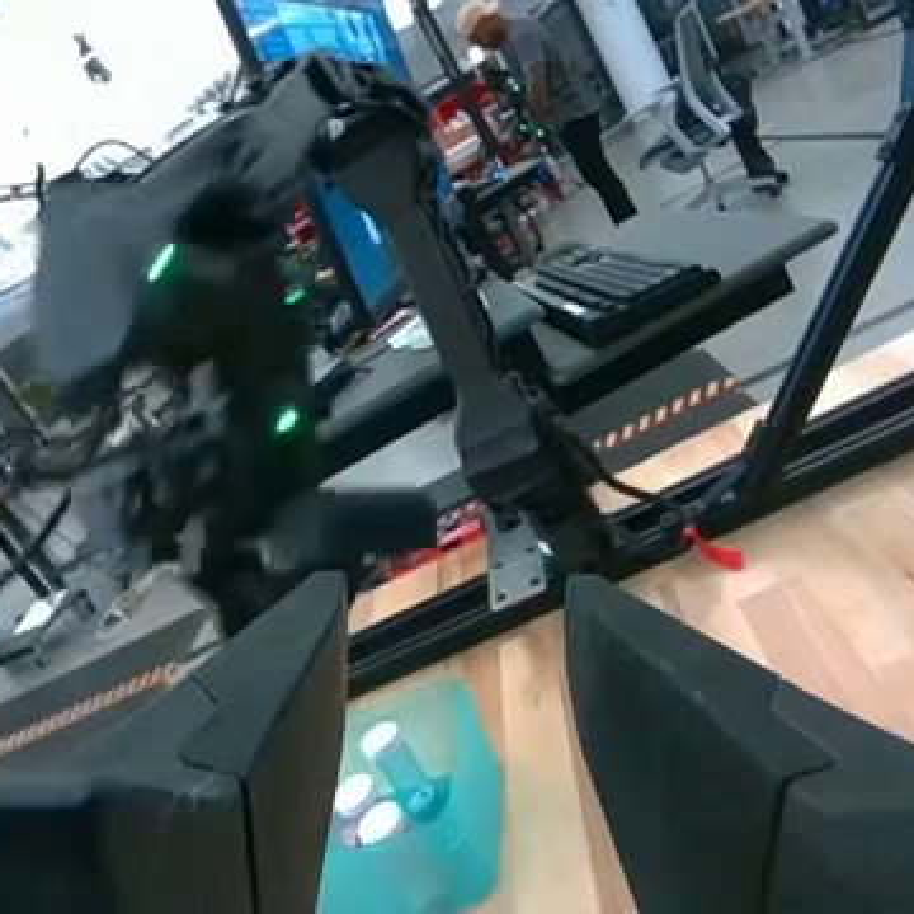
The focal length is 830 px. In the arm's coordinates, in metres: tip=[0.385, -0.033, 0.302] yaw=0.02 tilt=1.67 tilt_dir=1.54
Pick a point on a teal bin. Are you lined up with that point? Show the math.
Teal bin: at (422, 872)
Going straight down, the gripper lands: below the picture
Error right in the picture ≈ -0.122 m
Error up in the picture ≈ 0.280 m
Picture right, in the arm's axes = (cos(yaw), sin(yaw)) = (cos(0.02), sin(0.02)) = (1.000, 0.020)
Picture up, in the arm's axes = (-sin(yaw), cos(yaw)) = (-0.020, 1.000)
Move = error right × picture right + error up × picture up = -0.122 × (1.000, 0.020) + 0.280 × (-0.020, 1.000) = (-0.128, 0.278) m
Goal = tip + move = (0.385, -0.033) + (-0.128, 0.278) = (0.257, 0.245) m
Length of the move = √((-0.128)² + 0.278²) = 0.306 m
Lined up (within 0.02 m)? 0.306 ≥ 0.02, so no
